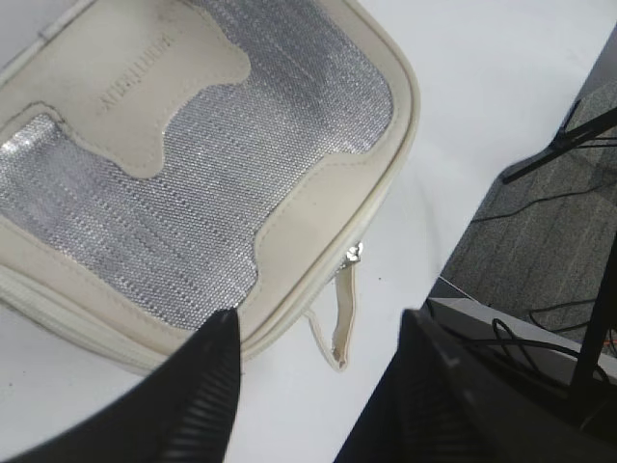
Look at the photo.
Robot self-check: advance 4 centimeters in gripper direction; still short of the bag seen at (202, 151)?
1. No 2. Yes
2
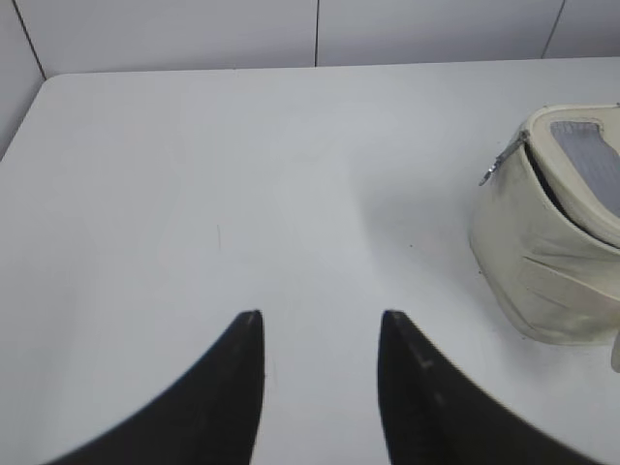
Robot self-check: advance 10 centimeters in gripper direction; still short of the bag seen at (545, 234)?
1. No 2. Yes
2
